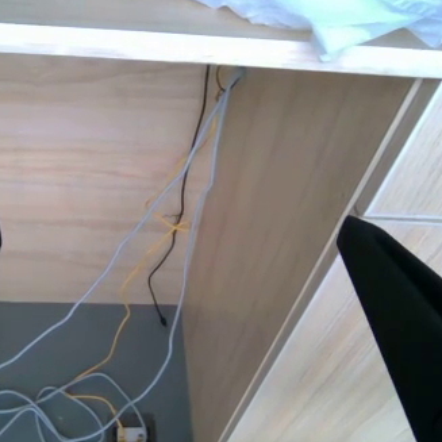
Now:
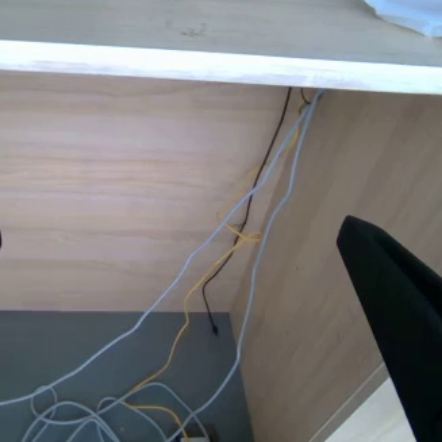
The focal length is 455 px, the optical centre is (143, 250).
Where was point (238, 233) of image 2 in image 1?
[172, 223]
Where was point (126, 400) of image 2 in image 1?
[66, 390]
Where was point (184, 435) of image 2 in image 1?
[119, 425]
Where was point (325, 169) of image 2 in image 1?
[237, 157]
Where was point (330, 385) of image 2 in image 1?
[237, 374]
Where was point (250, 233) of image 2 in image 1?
[182, 223]
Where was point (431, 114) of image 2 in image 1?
[303, 96]
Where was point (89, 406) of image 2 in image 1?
[29, 395]
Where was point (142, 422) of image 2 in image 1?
[80, 411]
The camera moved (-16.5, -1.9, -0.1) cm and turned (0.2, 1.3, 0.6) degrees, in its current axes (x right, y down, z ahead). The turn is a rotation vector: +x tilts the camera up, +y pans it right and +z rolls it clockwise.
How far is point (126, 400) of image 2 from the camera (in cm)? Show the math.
Match in image 1: (66, 390)
Lens distortion: small
Corrected for the turn = (66, 390) rotated by (-0.2, -1.3, -0.6) degrees = (57, 393)
Disparity in x = 57 − 126 = -69 px
Pixels from centre = 57 − 143 = -86 px
Depth = (focal length × move right − pixels from centre × move ahead) / disparity = (455 × (-16.5) − (-86) × (-0.1)) / (-69) = (-7507.5 − 8.6) / (-69) = -7516.1 / (-69) = 108.9 cm
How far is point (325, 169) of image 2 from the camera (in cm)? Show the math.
Match in image 1: (237, 157)
Lens distortion: small
Corrected for the turn = (237, 157) rotated by (-0.2, -1.3, -0.6) degrees = (225, 158)
Disparity in x = 225 − 325 = -100 px
Pixels from centre = 225 − 143 = 82 px
Depth = (focal length × move right − pixels from centre × move ahead) / disparity = (455 × (-16.5) − 82 × (-0.1)) / (-100) = (-7507.5 − (-8.2)) / (-100) = -7499.3 / (-100) = 75.0 cm
